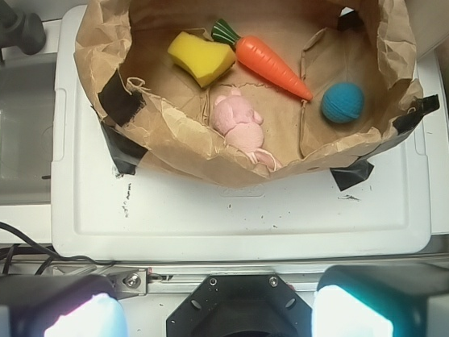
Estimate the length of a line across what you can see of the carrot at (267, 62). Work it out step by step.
Actual size ≈ 11.9 cm
Edges: (213, 26), (308, 89)
Size in the image = √((308 - 213)² + (89 - 26)²) = 114 px
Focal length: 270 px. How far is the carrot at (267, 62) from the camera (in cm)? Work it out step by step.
Depth = focal length × actual size / size in the image = 270 × 11.9 / 114 = 28.2 cm
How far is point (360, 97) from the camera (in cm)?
24.8
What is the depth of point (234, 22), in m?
0.287
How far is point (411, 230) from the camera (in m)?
0.272
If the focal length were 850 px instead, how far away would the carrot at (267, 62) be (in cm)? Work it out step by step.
Depth = focal length × actual size / size in the image = 850 × 11.9 / 114 = 88.7 cm
